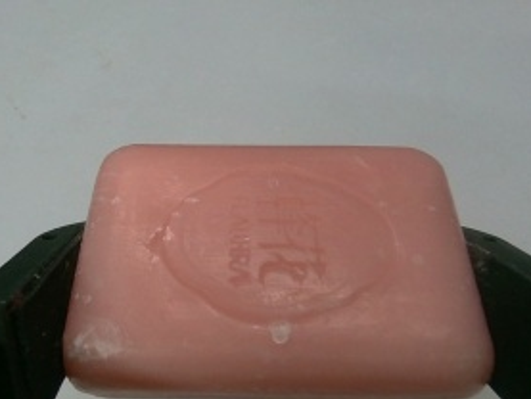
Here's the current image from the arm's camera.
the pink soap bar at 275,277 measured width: 49 mm.
